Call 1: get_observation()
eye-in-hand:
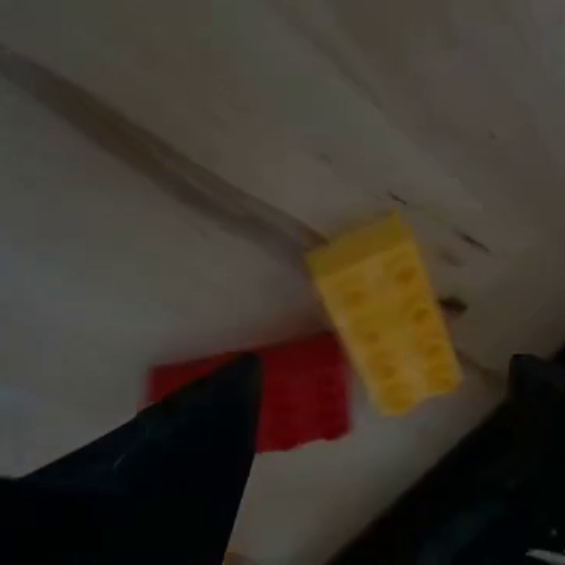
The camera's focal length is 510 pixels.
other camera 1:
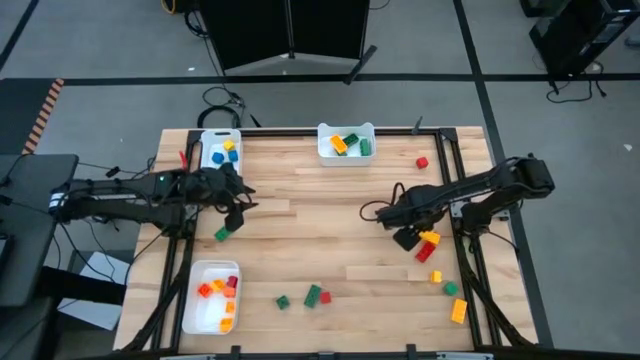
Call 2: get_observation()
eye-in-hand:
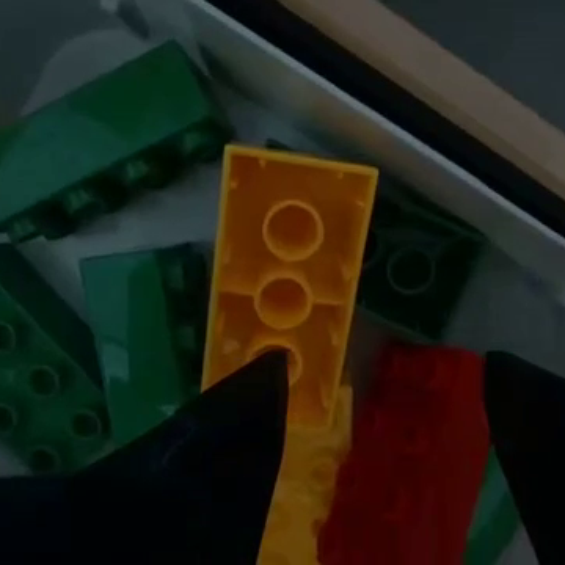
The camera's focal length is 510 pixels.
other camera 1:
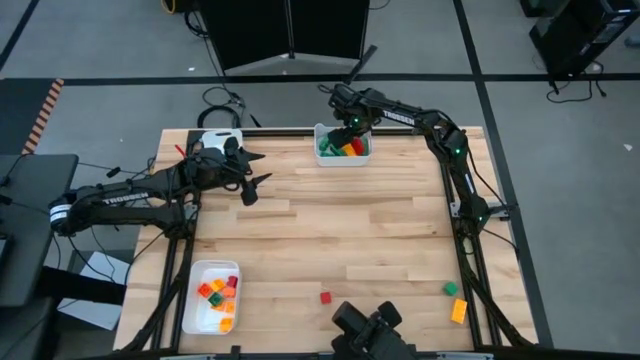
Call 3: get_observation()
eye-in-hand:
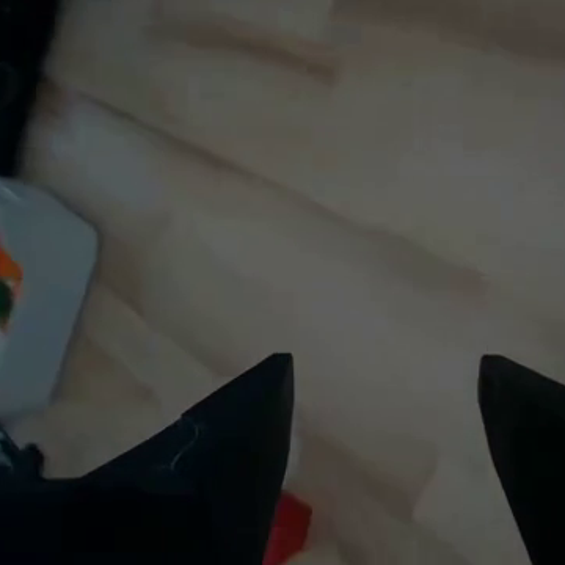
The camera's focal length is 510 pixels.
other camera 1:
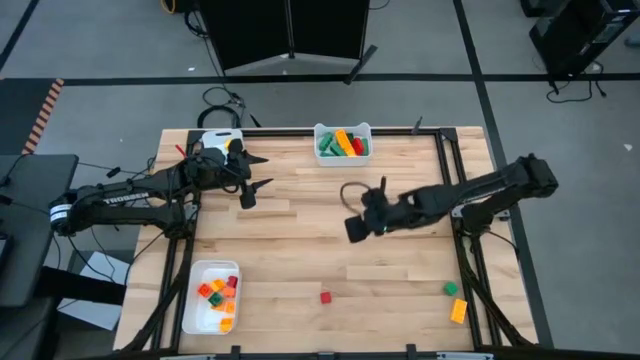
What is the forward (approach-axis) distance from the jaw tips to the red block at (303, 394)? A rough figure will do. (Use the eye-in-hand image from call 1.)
~5cm.
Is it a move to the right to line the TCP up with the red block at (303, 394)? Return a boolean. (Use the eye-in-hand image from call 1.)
False
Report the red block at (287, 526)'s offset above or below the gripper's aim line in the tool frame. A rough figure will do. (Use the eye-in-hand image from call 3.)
Down by 19cm.
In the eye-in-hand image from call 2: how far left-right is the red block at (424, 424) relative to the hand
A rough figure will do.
Right by 1cm.
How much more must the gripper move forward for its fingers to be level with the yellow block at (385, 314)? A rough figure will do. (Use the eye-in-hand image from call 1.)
~5cm.
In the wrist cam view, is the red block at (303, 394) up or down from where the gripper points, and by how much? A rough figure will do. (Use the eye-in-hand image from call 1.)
Down by 4cm.
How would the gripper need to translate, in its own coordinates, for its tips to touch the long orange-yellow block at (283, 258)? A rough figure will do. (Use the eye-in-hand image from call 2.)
Left by 2cm; up by 2cm; forward by 1cm.
